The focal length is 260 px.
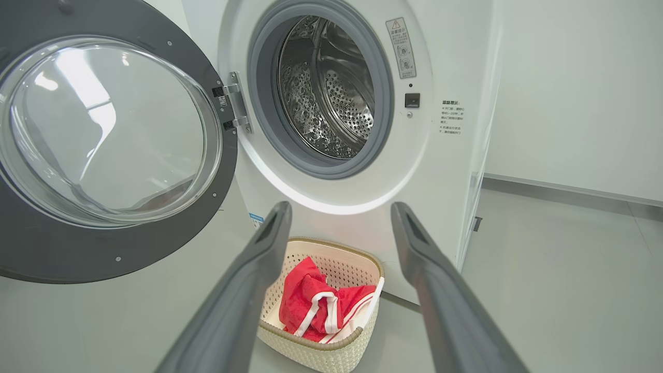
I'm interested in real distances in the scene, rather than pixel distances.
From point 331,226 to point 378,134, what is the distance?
240mm

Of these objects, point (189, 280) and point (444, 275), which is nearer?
point (444, 275)

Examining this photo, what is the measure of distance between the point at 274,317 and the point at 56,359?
56.9cm

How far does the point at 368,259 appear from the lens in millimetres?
554

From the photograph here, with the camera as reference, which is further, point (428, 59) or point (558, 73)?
point (558, 73)

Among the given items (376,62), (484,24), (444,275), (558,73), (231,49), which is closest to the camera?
(444,275)

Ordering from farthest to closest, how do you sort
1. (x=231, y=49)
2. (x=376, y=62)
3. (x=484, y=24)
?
(x=231, y=49), (x=376, y=62), (x=484, y=24)

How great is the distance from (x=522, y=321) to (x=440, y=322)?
2.120 feet

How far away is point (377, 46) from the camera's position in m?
0.370

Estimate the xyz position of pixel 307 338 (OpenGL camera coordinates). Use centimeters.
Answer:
(-4.4, -26.6, -51.0)

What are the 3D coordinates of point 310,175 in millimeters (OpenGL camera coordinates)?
(-42, 68, -560)

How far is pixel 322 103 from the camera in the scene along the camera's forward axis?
49.0 cm

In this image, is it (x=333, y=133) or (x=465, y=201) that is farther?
(x=333, y=133)

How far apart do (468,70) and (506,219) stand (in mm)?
695

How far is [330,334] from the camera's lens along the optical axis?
50.6 centimetres

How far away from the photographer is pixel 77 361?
585mm

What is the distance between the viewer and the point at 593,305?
1.746 feet

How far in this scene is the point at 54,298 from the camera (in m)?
0.784

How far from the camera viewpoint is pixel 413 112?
1.274 ft

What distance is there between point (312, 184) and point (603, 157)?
88.5cm

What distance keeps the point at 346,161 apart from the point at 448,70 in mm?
240

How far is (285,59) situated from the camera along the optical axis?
481 millimetres

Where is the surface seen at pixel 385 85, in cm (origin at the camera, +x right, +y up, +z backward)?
(8.7, 18.8, -39.1)
